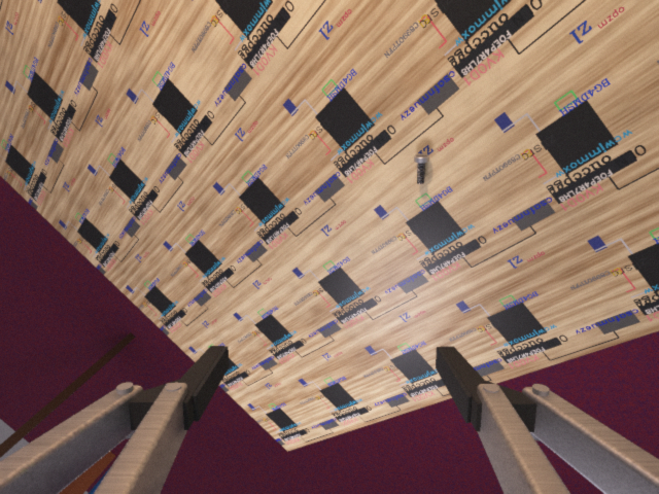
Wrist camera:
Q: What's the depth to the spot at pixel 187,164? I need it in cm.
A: 49.4 centimeters
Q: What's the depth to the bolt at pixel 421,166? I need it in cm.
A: 38.4 centimeters
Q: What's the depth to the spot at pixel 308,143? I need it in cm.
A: 42.5 centimeters
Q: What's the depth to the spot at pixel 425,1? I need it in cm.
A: 32.8 centimeters
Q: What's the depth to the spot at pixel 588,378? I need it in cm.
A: 125.2 centimeters
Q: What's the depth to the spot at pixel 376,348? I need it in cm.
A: 53.5 centimeters
